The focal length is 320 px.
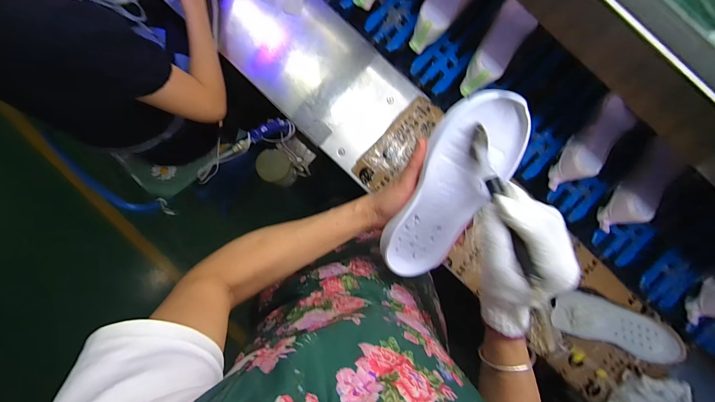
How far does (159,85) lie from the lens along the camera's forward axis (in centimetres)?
53.2

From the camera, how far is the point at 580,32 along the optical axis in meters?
0.63

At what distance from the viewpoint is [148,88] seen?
531 millimetres

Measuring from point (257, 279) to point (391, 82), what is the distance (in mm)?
503

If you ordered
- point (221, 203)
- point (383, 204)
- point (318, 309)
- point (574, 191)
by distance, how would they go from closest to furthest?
point (318, 309), point (383, 204), point (574, 191), point (221, 203)

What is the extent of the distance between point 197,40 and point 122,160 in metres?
0.52

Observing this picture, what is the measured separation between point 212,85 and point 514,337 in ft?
2.14

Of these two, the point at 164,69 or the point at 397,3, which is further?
the point at 397,3

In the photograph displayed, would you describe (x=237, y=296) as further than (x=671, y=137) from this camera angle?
No

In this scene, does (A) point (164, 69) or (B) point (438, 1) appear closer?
(A) point (164, 69)

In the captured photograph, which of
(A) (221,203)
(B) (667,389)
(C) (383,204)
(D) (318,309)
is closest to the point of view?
(D) (318,309)

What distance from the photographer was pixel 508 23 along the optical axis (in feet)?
2.04

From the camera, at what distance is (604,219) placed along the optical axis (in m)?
0.64

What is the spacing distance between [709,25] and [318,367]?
0.45 m

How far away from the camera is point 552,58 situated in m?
0.65

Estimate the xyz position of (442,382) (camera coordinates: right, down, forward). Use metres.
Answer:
(0.067, 0.142, 0.249)

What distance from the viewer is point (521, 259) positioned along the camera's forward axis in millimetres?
296

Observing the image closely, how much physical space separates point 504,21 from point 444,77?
150 mm

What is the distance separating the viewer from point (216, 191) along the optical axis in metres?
1.29

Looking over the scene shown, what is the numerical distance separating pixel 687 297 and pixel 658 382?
7.50 inches

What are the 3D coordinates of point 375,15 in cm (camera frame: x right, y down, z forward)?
(4.0, -41.8, 71.6)

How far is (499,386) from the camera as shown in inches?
13.59

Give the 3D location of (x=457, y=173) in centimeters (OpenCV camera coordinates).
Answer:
(11.1, -3.1, 35.4)
